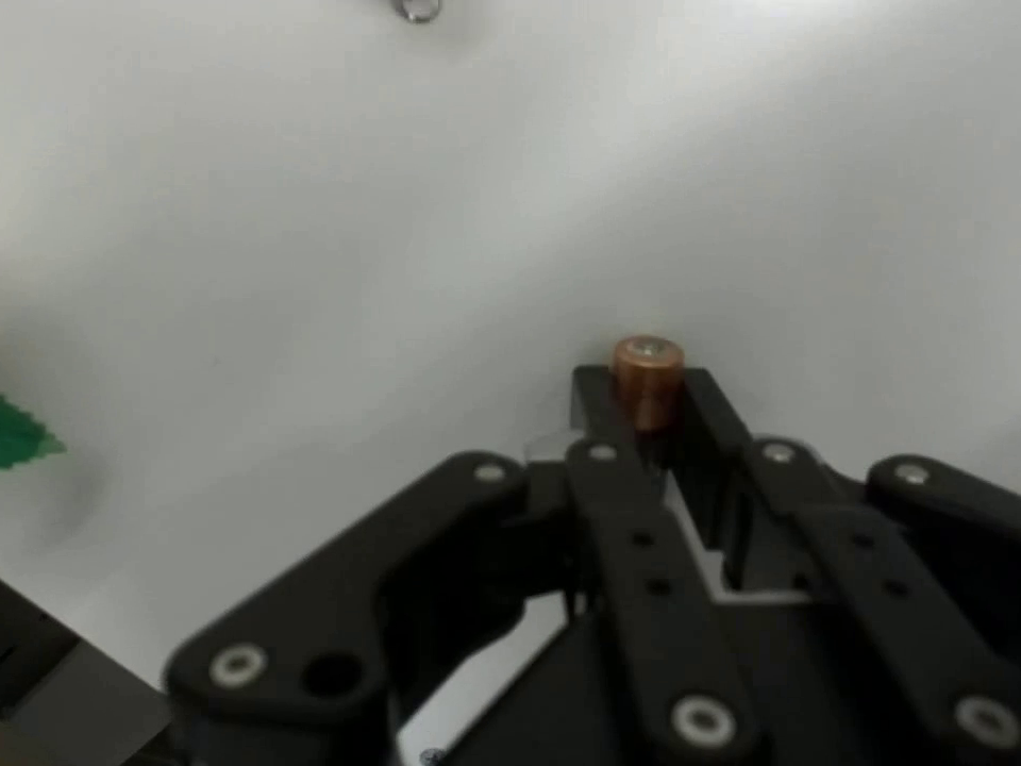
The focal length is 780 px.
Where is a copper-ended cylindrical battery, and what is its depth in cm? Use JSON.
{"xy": [647, 385], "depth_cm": 15.3}
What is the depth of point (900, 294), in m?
0.159
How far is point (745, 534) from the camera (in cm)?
13.0
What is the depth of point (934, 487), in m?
0.116
